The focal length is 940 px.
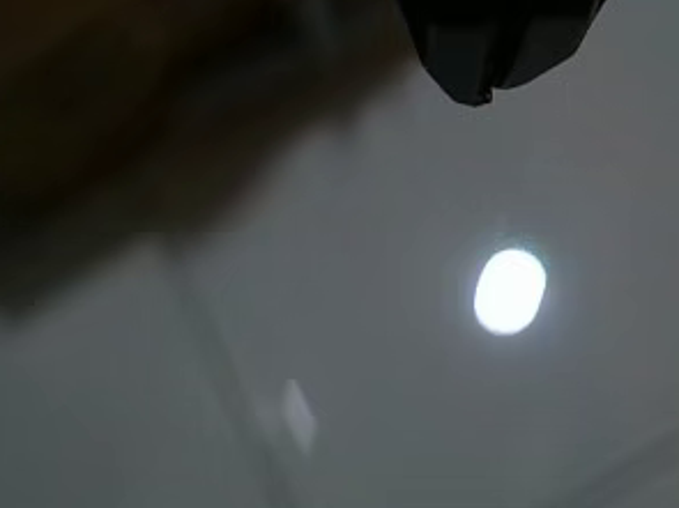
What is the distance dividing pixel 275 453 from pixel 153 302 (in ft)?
0.545

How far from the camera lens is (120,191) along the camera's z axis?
0.796 m

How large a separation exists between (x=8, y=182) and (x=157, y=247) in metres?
0.140

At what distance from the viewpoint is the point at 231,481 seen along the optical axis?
2.315 feet

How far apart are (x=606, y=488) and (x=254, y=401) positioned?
26.2 centimetres

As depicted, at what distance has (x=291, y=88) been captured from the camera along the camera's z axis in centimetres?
77.1

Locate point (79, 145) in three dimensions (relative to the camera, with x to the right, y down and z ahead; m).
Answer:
(-0.216, -0.091, 0.790)

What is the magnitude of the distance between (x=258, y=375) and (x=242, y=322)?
4.6 cm

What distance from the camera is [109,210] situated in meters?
0.798

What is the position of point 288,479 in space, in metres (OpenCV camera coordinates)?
(-0.035, 0.162, 0.691)

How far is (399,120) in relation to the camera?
748mm

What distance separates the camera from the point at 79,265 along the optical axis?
2.621 feet

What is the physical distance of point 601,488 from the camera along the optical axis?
646 millimetres

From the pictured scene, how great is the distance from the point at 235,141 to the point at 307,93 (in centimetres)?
7.2

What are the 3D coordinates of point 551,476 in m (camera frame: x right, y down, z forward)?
(0.150, 0.156, 0.661)

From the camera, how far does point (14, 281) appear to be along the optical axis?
2.665 ft

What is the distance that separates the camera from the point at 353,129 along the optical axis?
2.482ft
